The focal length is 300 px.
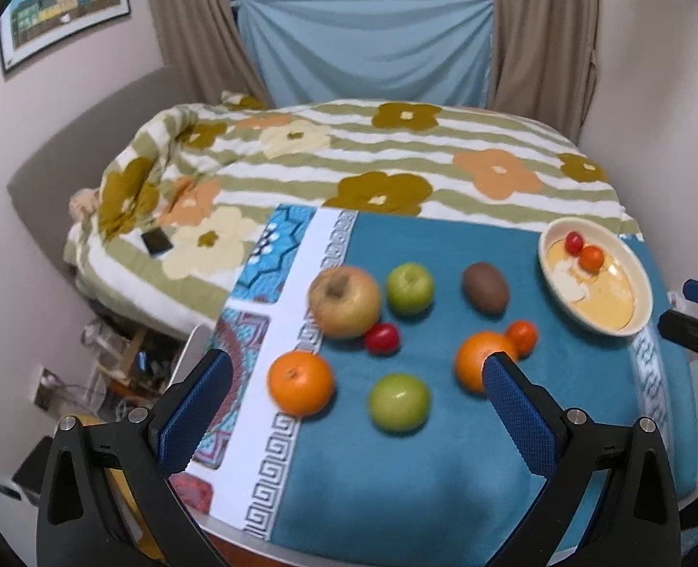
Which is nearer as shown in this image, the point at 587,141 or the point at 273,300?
the point at 273,300

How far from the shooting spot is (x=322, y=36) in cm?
110.8

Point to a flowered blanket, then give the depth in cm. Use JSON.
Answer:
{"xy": [385, 164], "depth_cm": 83.1}

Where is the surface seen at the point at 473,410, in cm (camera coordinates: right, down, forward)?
(11.8, 12.3, 24.8)

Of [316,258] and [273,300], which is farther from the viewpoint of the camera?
[316,258]

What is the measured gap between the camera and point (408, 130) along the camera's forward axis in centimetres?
96.6

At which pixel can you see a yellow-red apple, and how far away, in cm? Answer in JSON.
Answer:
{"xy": [345, 301], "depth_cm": 26.9}

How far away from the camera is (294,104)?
143.3cm

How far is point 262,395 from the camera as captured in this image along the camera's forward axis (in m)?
0.275

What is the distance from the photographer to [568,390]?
9.36 inches

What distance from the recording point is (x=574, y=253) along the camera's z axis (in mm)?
330

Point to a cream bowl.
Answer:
[640, 304]

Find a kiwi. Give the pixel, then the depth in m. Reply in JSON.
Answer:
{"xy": [485, 288], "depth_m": 0.293}

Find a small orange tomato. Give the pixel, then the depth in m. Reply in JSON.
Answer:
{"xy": [521, 336], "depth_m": 0.256}

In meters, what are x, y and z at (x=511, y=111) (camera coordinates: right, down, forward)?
(0.802, -0.848, 1.128)

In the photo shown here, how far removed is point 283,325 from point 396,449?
0.177 m

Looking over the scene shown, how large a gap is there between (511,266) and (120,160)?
1090 mm

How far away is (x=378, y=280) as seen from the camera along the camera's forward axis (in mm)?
351

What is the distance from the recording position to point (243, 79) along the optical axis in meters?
1.272

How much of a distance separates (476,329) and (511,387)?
23.3 cm

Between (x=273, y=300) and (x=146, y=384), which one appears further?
(x=146, y=384)

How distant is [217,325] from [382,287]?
7.92 inches

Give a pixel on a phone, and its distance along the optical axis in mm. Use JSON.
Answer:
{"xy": [157, 240], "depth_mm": 722}
